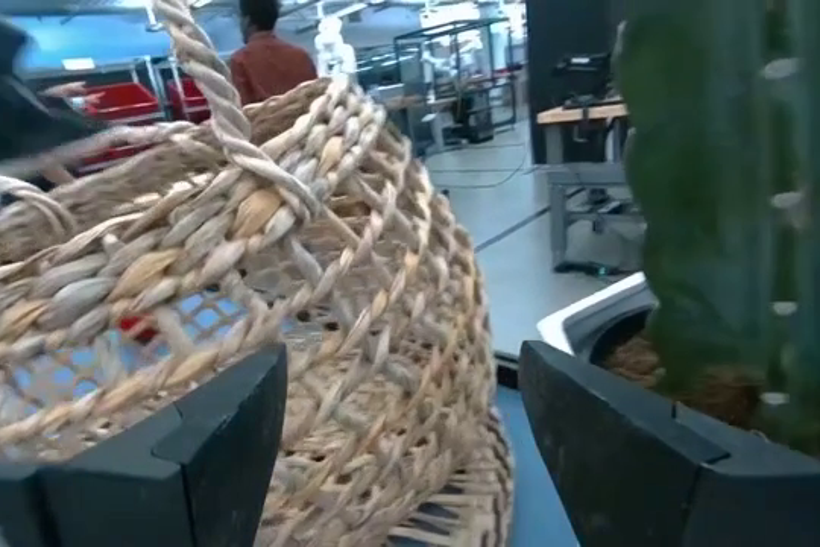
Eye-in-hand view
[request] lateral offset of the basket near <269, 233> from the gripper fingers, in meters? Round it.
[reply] Estimate: 0.04 m left.
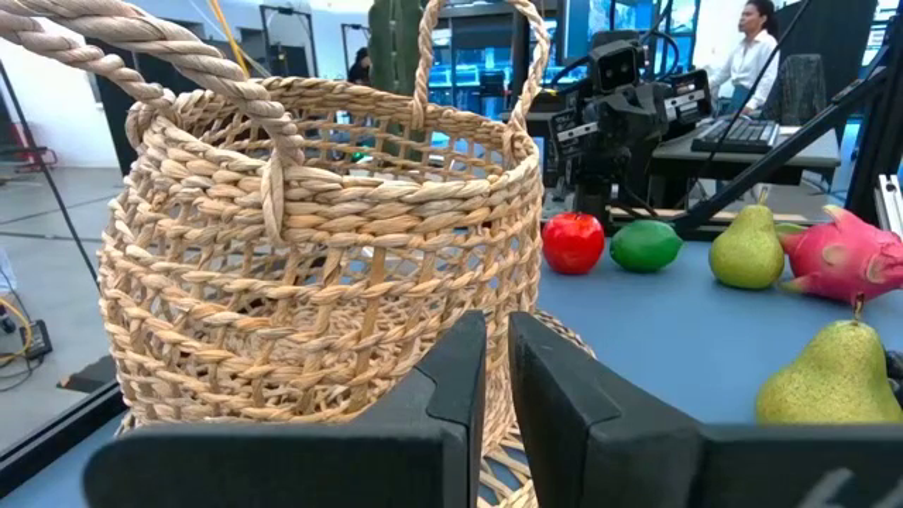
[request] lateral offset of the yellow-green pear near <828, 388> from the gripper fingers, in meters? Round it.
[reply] Estimate: 0.22 m right.
